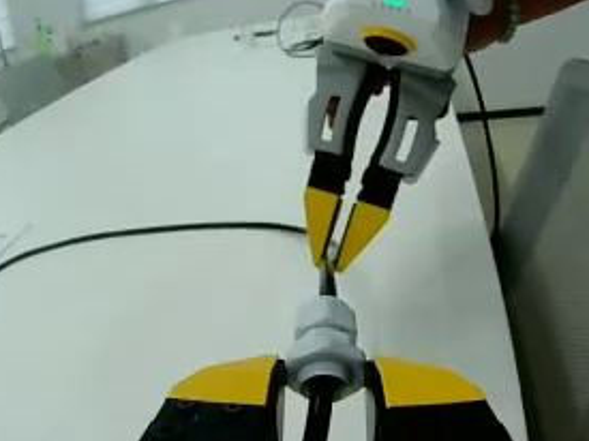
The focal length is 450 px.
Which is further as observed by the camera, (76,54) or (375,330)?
(76,54)

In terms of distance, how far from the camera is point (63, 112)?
46.02 inches

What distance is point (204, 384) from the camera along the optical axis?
9.6 cm

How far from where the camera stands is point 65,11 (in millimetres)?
2636

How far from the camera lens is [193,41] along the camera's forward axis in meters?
1.832

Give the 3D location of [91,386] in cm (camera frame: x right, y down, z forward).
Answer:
(-15.7, 13.2, 31.0)

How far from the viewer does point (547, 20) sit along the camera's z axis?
2.033 metres

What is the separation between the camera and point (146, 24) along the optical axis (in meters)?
2.574

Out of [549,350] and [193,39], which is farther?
[193,39]

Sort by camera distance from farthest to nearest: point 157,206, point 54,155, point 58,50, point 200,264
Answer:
1. point 58,50
2. point 54,155
3. point 157,206
4. point 200,264

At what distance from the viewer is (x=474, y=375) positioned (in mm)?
263

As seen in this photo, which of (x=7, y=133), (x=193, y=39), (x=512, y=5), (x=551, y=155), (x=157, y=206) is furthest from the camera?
(x=193, y=39)

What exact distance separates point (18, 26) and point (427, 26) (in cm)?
364.9

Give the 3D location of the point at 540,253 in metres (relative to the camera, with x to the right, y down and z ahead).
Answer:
(0.194, 0.032, 0.323)

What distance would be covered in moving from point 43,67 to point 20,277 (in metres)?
1.533

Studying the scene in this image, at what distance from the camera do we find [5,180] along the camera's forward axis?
0.751 m

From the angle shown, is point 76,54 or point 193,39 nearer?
point 193,39

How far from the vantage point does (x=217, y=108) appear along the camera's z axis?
867 mm

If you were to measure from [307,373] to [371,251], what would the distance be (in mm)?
285

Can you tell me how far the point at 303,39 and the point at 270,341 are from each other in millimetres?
1217

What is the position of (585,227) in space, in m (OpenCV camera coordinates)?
(0.206, 0.012, 0.275)

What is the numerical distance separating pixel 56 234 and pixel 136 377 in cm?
30.1

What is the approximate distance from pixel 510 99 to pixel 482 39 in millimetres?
2402
